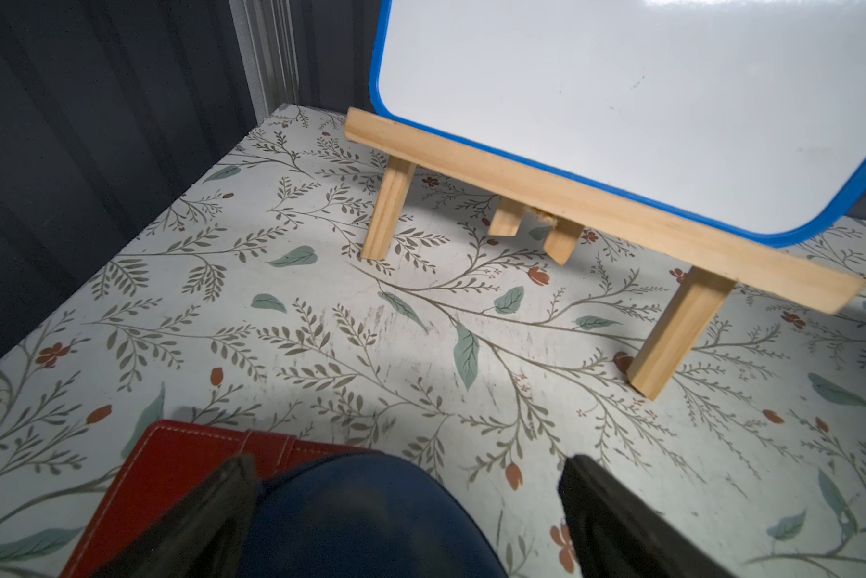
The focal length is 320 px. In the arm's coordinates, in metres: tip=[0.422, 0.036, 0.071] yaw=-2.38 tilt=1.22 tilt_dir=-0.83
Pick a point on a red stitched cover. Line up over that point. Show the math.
Red stitched cover: pixel (182, 465)
Spot straight below the gripper: (392, 515)
Offset right in the image ≈ -0.085 m
Offset up in the image ≈ 0.011 m
Image right, in the arm's axes = (cos(yaw), sin(yaw)) = (cos(-2.38), sin(-2.38)) = (-0.724, -0.690)
Image up, in the arm's axes = (-sin(yaw), cos(yaw)) = (0.690, -0.724)
Move = offset right · image right + offset up · image up = -0.085 · (-0.724, -0.690) + 0.011 · (0.690, -0.724) = (0.069, 0.051) m
Target = tip + move = (0.422, 0.036) + (0.069, 0.051) = (0.491, 0.087) m
Distance to move = √(0.069² + 0.051²) = 0.086 m
Lined up before moving (within 0.02 m)? 0.086 ≥ 0.02, so no
